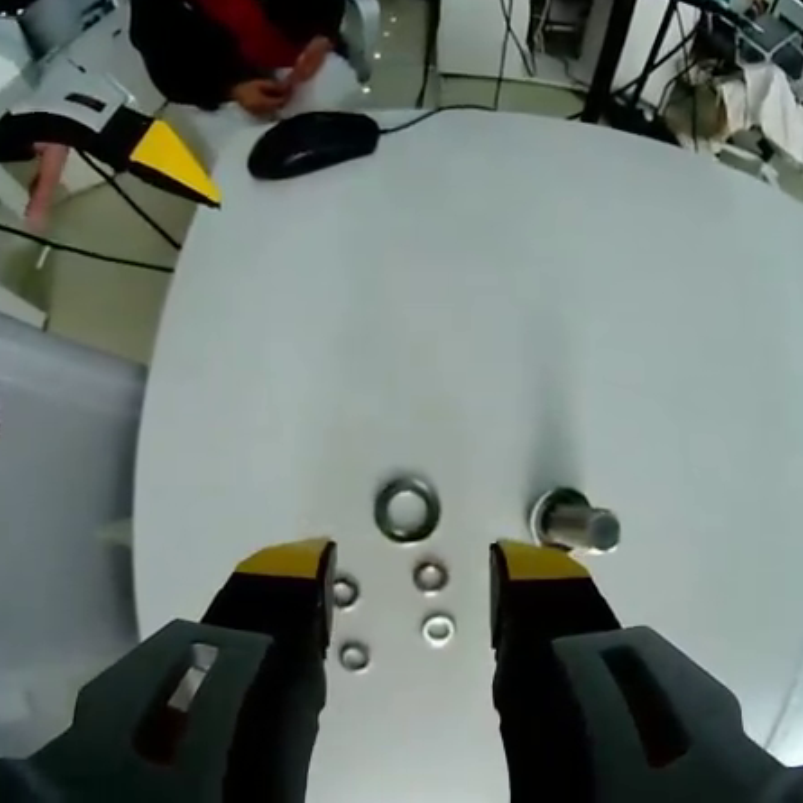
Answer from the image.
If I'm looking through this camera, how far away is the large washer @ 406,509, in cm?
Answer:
It's roughly 19.6cm from the lens.
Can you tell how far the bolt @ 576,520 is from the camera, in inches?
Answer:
Roughly 5.4in.
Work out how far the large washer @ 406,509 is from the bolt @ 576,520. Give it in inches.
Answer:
About 3.6in apart.
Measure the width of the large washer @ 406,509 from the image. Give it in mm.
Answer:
35mm wide.
